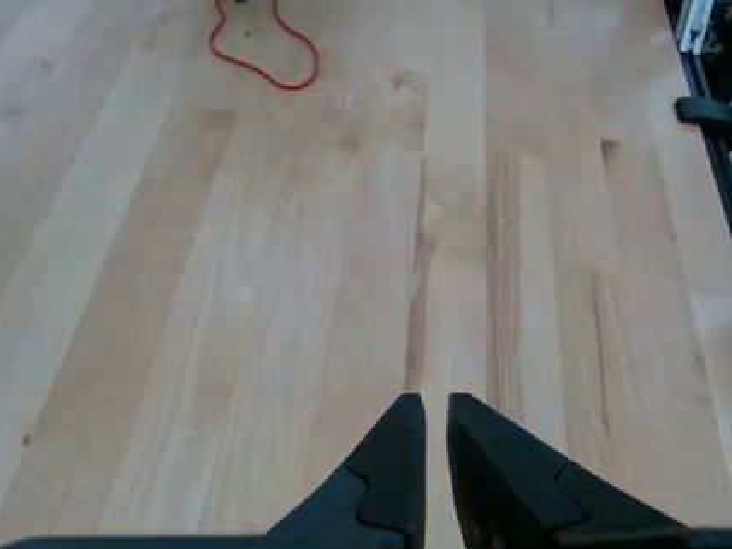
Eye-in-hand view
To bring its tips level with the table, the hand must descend 18.5 centimetres.
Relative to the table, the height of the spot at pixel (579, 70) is 0.0 centimetres.
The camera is 28.8 centimetres above the table.
